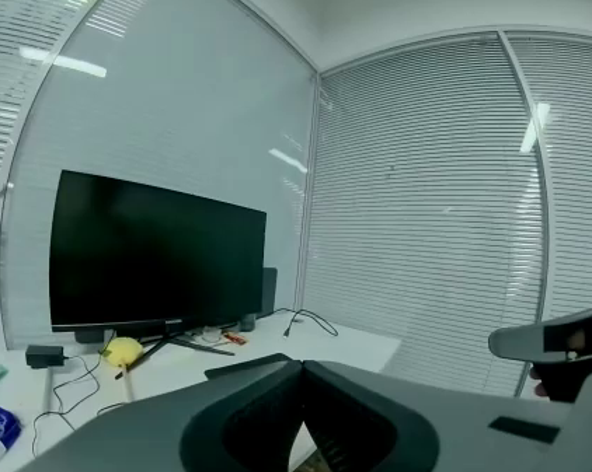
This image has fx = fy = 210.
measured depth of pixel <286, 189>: 1.11m
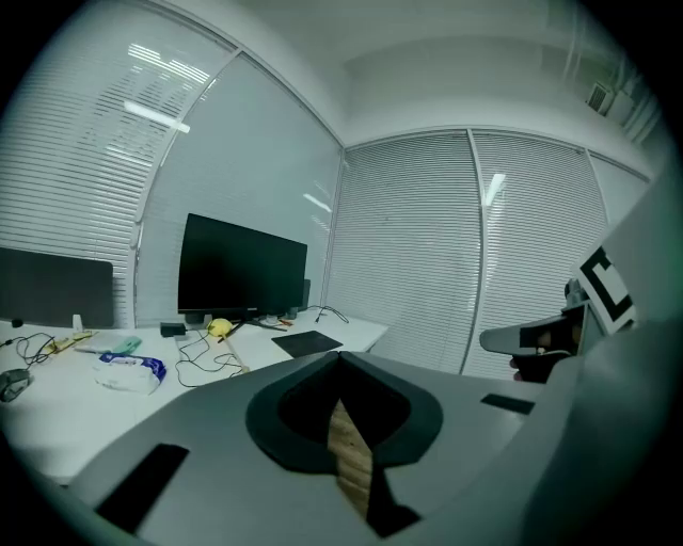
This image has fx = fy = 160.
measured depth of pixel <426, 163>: 1.00m
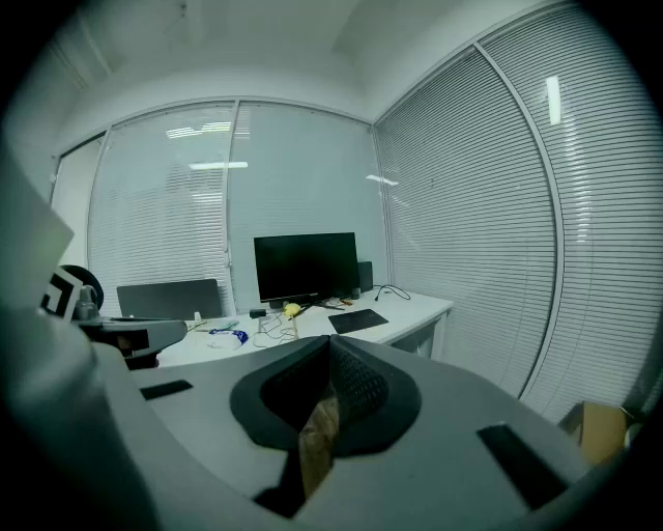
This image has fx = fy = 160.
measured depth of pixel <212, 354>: 0.45m
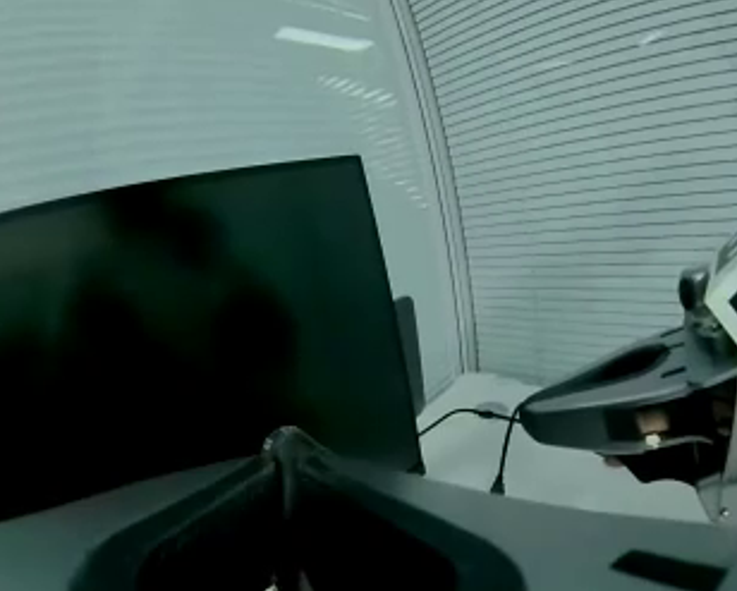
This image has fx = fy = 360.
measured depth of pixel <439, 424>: 0.69m
